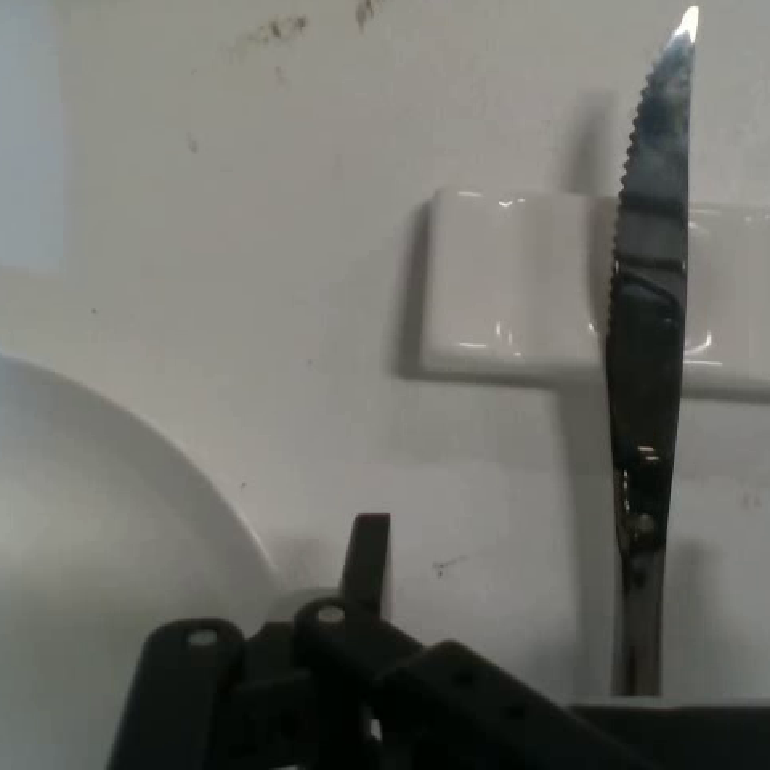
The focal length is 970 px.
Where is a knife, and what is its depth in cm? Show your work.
Location: (652, 228)
Endpoints: (606, 347), (683, 351)
Apparent span = sqrt((683 - 606)^2 + (351 - 347)^2) = 77 px
Real span: about 1.7 cm
Distance from the camera = focal length * real span / apparent span = 970 * 1.7 / 77 = 21.4 cm
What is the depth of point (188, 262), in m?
0.236
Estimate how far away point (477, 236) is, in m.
0.225
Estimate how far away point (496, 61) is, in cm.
24.3
